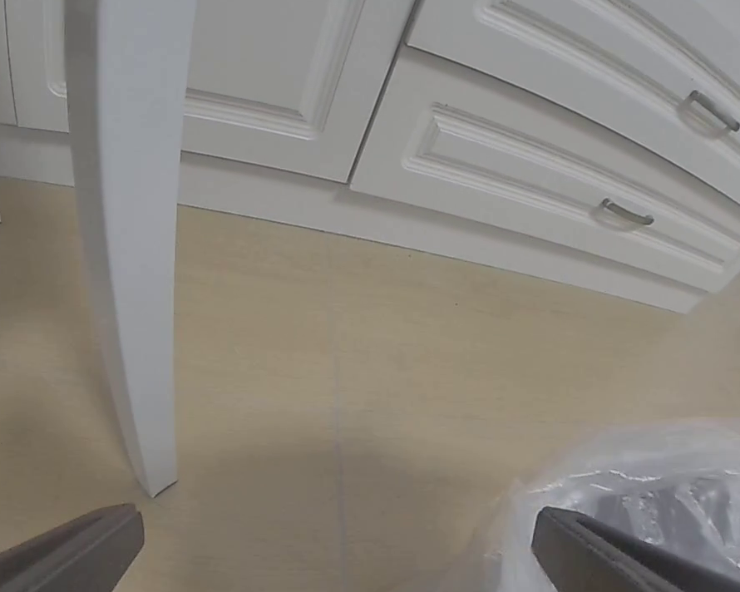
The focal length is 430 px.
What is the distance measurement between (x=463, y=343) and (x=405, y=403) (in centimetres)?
13.0

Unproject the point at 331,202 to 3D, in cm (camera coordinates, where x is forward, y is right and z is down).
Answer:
(53.7, -4.8, -11.9)

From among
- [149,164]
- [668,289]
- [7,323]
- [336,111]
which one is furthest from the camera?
[668,289]

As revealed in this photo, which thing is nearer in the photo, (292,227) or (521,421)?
(521,421)

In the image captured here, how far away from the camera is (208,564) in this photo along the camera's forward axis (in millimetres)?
272

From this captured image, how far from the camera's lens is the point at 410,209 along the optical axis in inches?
22.01

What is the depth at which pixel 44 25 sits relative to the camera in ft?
1.023

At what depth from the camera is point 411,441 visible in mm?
407

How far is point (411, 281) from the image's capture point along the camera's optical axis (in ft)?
1.860

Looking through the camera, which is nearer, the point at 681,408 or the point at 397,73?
the point at 397,73

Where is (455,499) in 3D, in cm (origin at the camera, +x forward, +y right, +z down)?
(38.0, 8.2, 19.0)

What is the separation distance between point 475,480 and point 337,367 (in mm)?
178

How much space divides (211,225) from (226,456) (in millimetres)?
294

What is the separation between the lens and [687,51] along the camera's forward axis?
0.390 metres

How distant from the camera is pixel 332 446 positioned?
0.375 m

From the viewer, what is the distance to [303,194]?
0.523 meters

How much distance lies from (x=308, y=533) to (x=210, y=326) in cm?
21.9

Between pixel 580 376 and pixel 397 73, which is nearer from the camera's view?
pixel 397 73

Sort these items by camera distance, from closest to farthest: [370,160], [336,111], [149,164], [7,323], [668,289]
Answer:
[149,164]
[7,323]
[336,111]
[370,160]
[668,289]

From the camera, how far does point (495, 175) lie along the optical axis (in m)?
0.520

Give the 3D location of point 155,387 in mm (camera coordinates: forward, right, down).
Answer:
(184, -100, 43)

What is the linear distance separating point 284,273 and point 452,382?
23.0 cm

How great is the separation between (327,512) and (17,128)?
541mm
